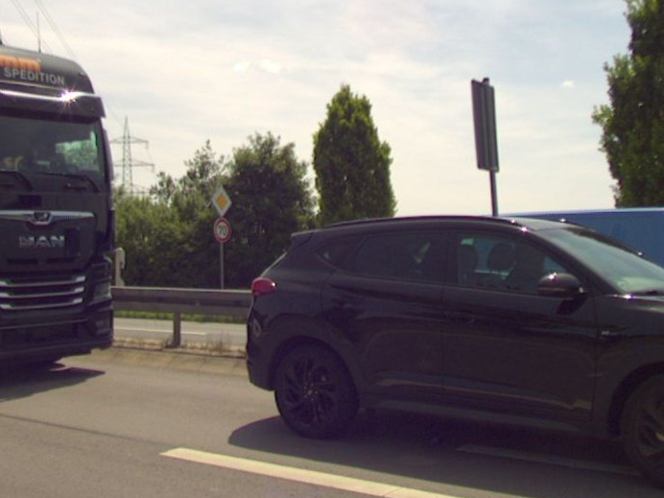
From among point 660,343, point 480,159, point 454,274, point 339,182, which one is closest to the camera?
point 660,343

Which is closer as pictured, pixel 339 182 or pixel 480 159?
pixel 480 159

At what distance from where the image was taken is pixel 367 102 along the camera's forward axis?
3156 centimetres

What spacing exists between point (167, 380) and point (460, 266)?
471 centimetres

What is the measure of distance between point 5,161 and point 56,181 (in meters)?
1.47

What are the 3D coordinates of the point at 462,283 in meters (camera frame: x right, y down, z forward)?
(0.88, 0.23, 6.74)

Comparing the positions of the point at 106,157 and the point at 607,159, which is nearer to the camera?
the point at 106,157

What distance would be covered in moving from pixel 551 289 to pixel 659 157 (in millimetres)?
19435

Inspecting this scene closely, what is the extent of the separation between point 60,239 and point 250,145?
144 ft

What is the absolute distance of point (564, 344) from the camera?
6.22m

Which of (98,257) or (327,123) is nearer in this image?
(98,257)

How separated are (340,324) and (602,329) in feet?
6.71

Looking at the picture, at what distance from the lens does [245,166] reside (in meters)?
53.2

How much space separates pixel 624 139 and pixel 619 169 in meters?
0.84

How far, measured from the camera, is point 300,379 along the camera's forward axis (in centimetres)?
728

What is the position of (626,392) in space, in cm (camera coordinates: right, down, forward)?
(177, 85, 609)

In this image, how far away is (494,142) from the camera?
32.9ft

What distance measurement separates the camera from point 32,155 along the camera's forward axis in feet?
36.9

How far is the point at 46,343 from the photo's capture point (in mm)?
10401

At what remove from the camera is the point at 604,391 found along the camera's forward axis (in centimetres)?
612

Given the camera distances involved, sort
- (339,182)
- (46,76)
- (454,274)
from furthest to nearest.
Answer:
1. (339,182)
2. (46,76)
3. (454,274)

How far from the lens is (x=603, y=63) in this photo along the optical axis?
2508cm

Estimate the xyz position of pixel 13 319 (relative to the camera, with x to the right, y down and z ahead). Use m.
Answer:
(-3.39, 0.73, 9.89)
